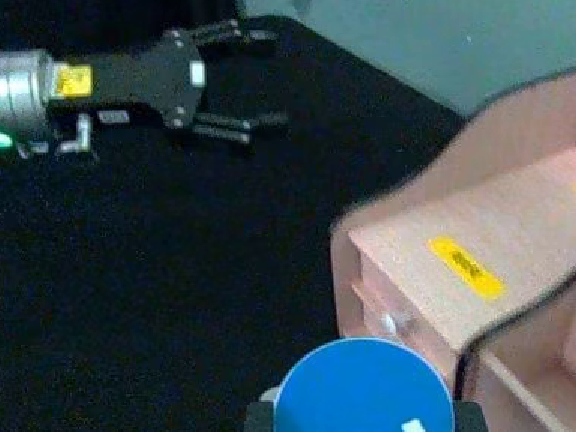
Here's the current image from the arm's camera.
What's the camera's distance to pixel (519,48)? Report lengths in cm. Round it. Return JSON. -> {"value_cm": 50}
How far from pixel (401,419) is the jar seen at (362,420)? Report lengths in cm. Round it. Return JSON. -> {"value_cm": 1}
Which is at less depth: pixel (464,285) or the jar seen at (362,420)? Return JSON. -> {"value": "jar seen at (362,420)"}
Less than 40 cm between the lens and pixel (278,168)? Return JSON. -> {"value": false}
